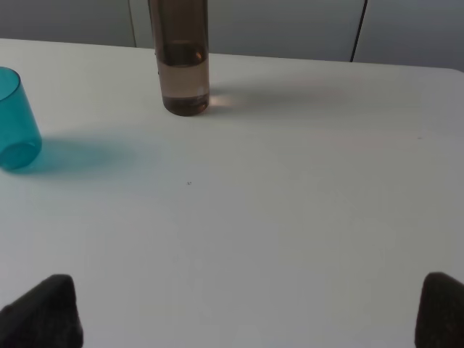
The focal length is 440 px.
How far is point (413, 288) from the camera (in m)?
0.408
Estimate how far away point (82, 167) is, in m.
0.498
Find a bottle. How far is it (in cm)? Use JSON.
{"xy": [179, 21], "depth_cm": 49.0}
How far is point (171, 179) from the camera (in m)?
0.489
